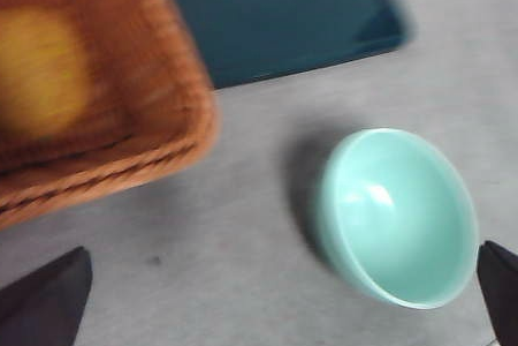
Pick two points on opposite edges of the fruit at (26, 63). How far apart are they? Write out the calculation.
Real size ≈ 7.0 cm
Edge pixels: (17, 7), (39, 138)
Size in pixels = √((39 - 17)² + (138 - 7)²) = 133 px
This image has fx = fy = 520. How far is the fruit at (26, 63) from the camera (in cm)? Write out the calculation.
Distance from the camera = focal length · real size / size in pixels = 520 · 7.0 / 133 = 27.4 cm
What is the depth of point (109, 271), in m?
0.297
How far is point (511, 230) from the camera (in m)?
0.472
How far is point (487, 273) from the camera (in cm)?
11.7
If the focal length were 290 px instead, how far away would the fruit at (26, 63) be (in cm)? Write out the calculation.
Distance from the camera = focal length · real size / size in pixels = 290 · 7.0 / 133 = 15.3 cm
